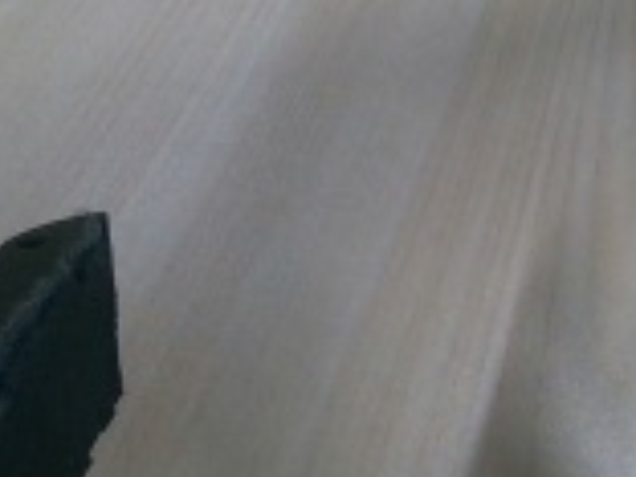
Q1. What depth would a depth sensor at the camera report for the point at (108, 446)?
A1. Roughly 123 mm

Q2. Is the point at (34, 344) farther from the camera than the point at (238, 474)?
A2. No

Q3. Depth to the point at (50, 279), please.
A3. Roughly 82 mm

Q4. How much farther from the camera is the point at (450, 161) than the point at (430, 430)?
A4. Roughly 21 mm

